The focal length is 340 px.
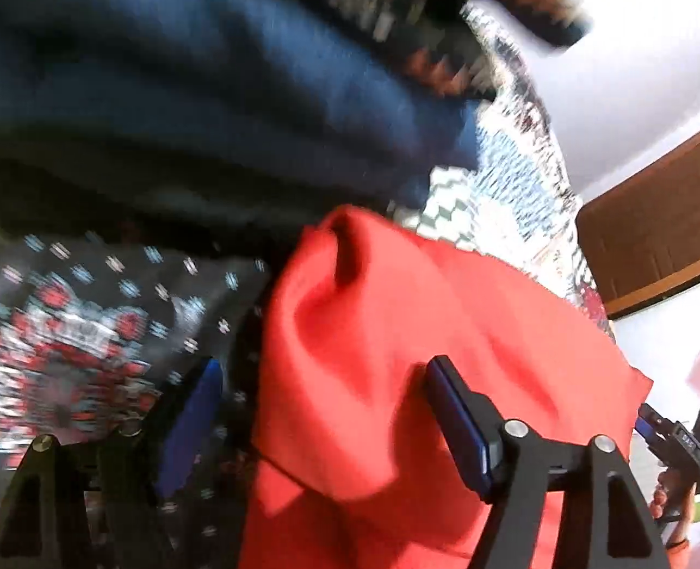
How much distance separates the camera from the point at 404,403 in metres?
0.116

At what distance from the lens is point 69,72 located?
5.5 centimetres

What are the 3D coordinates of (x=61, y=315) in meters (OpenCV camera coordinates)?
(-0.123, 0.015, 0.103)

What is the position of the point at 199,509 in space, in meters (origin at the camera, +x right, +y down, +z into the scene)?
(-0.065, 0.102, 0.114)

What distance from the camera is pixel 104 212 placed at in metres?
0.126

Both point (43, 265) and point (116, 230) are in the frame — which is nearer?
point (43, 265)

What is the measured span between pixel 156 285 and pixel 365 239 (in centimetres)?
10.1

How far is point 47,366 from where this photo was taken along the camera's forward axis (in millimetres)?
94

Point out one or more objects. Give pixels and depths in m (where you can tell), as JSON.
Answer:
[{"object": "red garment", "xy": [410, 359], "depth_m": 0.125}, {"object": "large blue cloth", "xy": [160, 60]}]

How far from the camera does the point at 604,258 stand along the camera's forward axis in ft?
5.314

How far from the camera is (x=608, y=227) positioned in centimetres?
163.4

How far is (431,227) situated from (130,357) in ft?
0.658

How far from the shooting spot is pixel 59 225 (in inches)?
4.54

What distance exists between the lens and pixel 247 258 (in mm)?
174

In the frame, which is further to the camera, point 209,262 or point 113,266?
point 209,262

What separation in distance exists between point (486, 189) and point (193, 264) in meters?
0.249

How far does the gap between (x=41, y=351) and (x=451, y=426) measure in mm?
160

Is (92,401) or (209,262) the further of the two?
(209,262)
